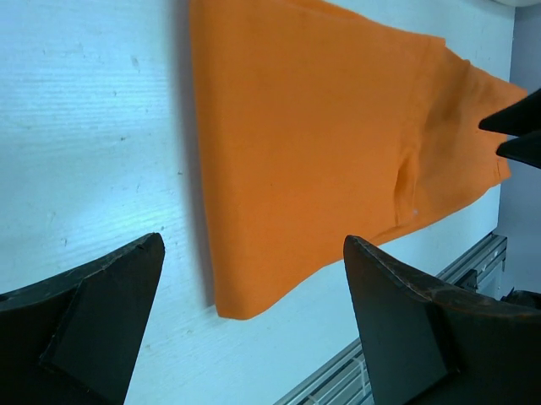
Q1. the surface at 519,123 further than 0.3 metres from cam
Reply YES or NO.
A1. YES

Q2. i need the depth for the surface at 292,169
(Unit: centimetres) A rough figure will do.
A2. 29 centimetres

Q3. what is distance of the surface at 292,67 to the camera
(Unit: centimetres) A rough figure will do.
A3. 27 centimetres

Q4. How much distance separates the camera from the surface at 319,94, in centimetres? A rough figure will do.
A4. 30 centimetres

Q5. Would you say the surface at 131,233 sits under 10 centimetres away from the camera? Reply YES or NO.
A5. NO

